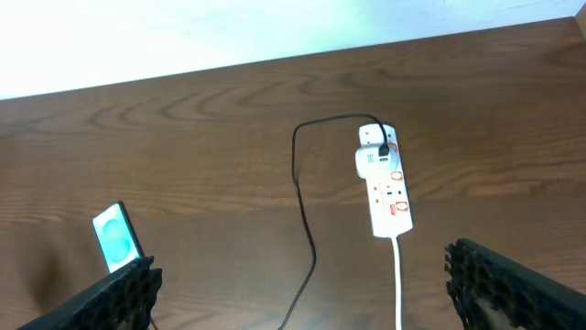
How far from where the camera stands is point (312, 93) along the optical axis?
2.117ft

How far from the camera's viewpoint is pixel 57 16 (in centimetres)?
57.5

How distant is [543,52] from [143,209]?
0.88 meters

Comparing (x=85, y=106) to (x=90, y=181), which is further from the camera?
(x=85, y=106)

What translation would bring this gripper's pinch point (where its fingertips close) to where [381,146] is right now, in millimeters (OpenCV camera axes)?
(158, -65, 419)

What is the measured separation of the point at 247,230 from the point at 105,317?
0.50m

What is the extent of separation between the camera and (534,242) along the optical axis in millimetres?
472

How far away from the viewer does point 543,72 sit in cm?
57.2

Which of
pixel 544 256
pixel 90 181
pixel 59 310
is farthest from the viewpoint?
pixel 90 181

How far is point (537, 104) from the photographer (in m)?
0.55

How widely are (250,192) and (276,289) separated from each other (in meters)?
0.19

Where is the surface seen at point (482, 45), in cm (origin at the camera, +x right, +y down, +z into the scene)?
(40.2, -24.7, 61.6)

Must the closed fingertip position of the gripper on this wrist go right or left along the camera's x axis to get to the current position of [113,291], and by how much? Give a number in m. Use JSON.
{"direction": "left", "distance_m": 0.044}

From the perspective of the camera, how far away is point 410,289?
1.577 feet

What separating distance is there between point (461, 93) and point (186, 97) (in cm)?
60.2

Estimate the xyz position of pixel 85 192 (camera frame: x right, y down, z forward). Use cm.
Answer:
(-46.5, 6.5, 66.9)

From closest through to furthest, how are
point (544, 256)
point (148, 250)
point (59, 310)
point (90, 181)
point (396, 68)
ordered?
point (59, 310) < point (544, 256) < point (148, 250) < point (396, 68) < point (90, 181)

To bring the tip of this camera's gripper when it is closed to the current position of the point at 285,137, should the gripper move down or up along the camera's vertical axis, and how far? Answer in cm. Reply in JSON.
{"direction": "up", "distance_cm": 9.0}

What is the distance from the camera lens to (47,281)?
60.7 cm

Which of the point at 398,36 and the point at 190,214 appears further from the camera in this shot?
the point at 398,36

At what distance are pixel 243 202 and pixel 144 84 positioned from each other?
1.392ft

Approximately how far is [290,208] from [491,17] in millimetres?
561

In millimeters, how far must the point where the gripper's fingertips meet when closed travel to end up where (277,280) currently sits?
461

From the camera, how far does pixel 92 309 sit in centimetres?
6.6

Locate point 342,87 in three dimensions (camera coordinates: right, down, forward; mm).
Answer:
(113, -163, 637)

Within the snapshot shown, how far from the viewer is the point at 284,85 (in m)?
0.67

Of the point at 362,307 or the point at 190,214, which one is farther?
the point at 190,214
